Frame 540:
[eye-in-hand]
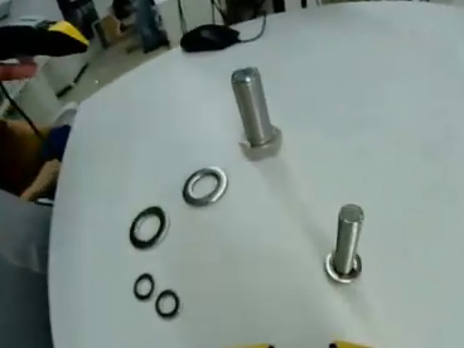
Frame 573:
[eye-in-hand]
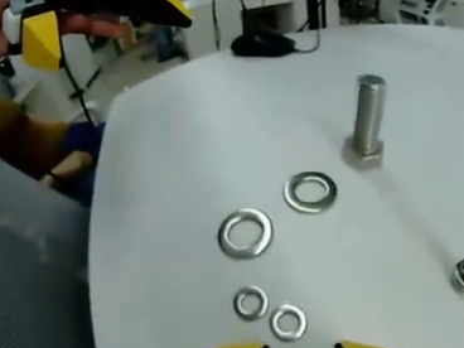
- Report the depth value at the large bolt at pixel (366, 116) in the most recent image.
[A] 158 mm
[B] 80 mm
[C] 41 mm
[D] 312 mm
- [A] 158 mm
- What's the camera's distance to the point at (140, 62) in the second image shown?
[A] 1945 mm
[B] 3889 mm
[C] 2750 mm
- [B] 3889 mm
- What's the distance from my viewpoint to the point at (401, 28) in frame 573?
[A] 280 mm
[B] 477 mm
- [B] 477 mm
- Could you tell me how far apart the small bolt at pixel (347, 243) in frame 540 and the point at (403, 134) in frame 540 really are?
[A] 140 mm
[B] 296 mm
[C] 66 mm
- [A] 140 mm
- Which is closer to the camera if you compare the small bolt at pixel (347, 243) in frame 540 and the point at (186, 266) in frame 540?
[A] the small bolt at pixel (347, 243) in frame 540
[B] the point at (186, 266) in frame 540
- [A] the small bolt at pixel (347, 243) in frame 540
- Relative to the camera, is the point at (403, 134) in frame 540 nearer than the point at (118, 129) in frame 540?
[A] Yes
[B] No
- [A] Yes
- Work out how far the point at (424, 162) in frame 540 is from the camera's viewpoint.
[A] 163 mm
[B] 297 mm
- [A] 163 mm
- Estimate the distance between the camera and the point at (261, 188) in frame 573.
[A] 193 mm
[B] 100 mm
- [A] 193 mm
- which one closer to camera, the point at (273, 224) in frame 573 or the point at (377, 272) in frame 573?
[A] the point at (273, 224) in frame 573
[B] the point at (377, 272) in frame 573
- [B] the point at (377, 272) in frame 573
